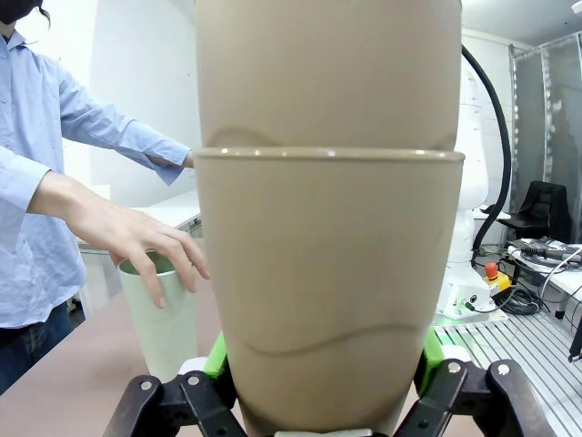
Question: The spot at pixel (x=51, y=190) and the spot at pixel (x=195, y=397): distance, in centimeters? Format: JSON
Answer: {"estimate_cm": 30.6}

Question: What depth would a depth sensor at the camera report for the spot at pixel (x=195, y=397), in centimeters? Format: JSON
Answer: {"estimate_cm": 8.6}

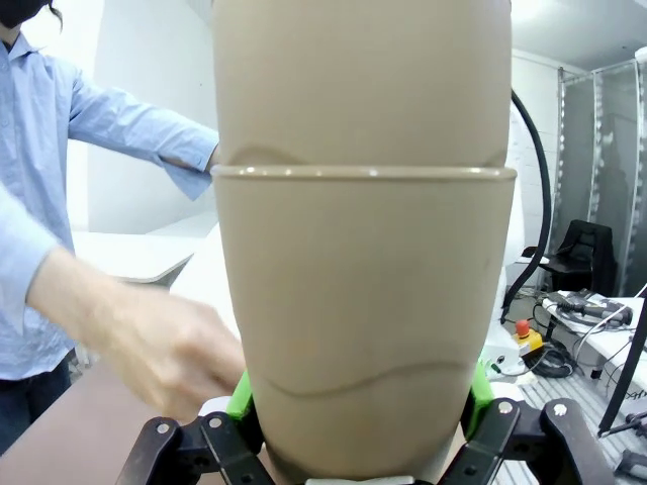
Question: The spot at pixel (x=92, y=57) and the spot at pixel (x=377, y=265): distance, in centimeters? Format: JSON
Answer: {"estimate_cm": 210.4}

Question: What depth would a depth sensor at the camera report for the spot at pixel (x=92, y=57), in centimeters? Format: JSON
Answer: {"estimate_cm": 145.2}

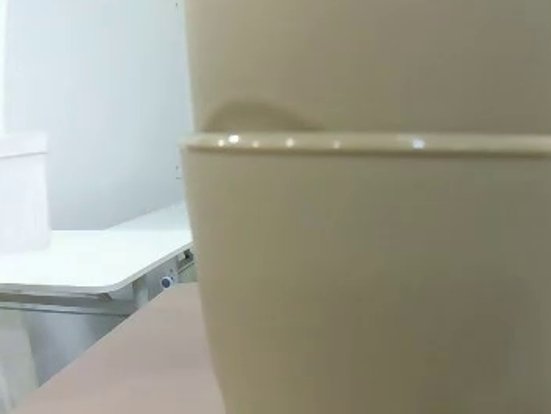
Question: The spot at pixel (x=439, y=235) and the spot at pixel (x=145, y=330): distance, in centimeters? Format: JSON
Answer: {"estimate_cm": 78.9}

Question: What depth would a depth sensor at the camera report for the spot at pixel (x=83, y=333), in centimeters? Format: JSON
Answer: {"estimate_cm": 218.3}

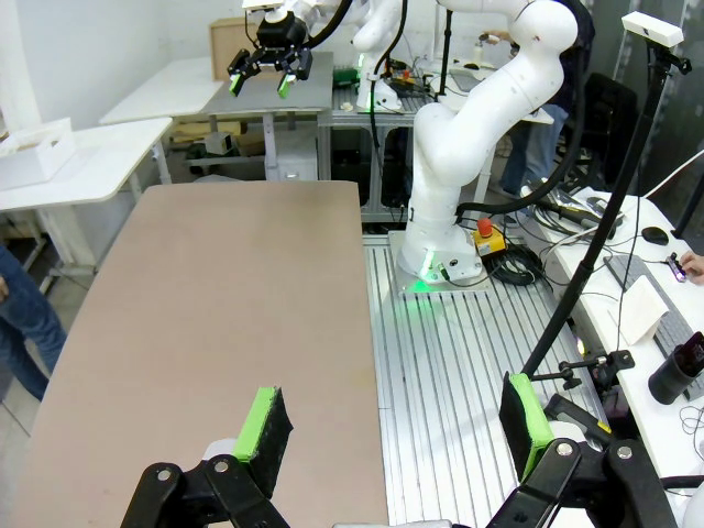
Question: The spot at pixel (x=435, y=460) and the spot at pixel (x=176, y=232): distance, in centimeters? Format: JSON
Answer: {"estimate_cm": 74.8}

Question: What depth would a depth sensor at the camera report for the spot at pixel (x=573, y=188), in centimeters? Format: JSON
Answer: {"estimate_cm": 116.5}

